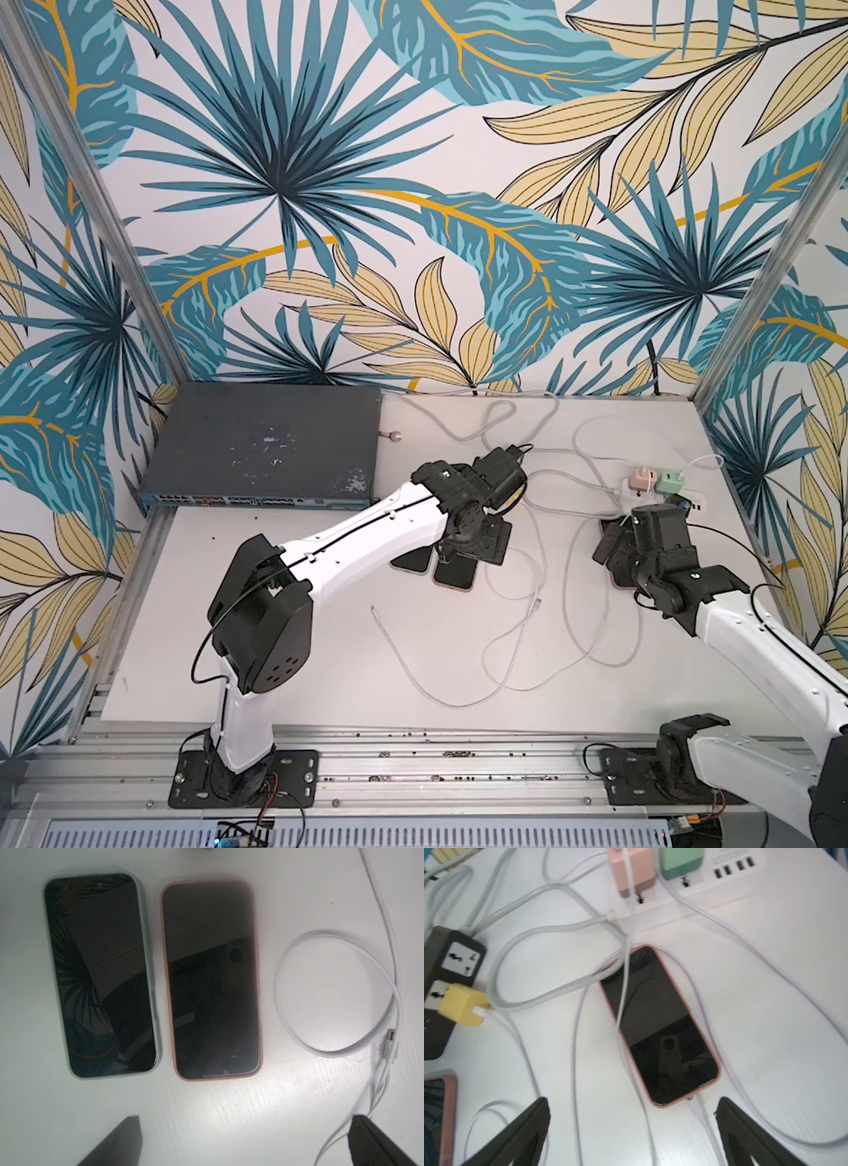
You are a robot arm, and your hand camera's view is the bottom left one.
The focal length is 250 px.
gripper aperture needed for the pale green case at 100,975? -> Probably around 7.2 cm.
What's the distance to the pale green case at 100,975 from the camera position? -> I'd say 19.5 cm.
